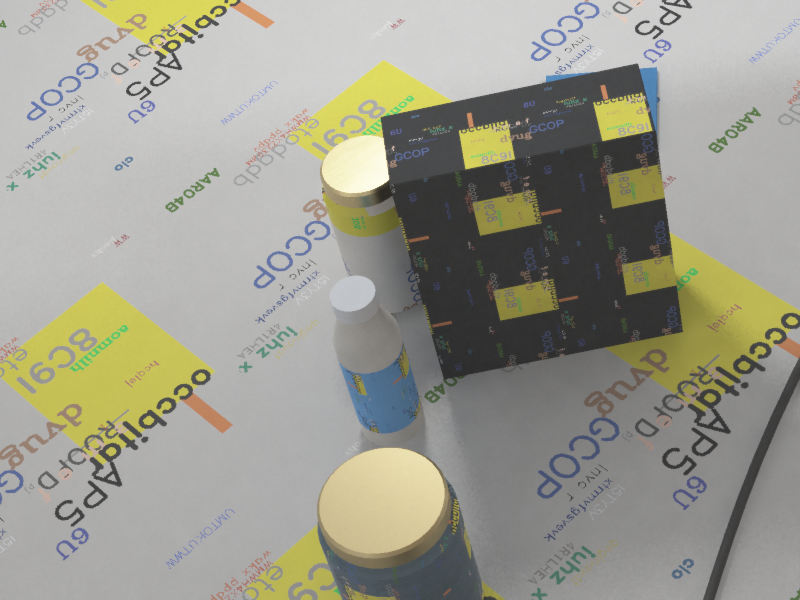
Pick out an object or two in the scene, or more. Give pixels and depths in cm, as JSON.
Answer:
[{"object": "box", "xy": [535, 220], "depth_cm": 131.7}]

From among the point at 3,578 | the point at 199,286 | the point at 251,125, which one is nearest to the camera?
the point at 3,578

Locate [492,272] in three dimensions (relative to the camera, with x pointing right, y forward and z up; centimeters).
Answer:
(6.1, 135.0, 1.8)

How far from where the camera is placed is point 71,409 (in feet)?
4.84

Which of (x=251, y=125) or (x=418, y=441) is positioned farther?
(x=251, y=125)

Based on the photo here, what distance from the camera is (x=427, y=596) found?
4.044 feet

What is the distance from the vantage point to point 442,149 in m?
1.29

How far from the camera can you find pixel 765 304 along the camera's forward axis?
1.42m

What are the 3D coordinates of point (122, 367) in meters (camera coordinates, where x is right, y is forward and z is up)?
(-0.202, 1.493, -0.049)

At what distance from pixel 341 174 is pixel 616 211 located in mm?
197

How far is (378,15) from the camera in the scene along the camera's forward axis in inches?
66.53

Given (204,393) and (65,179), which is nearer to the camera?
(204,393)

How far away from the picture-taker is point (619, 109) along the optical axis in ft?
4.22

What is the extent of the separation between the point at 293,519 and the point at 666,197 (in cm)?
36.8

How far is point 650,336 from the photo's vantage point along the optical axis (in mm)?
1415

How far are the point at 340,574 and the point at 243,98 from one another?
1.787ft

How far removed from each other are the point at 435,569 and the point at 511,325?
0.23m

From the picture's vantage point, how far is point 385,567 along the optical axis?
120.8cm
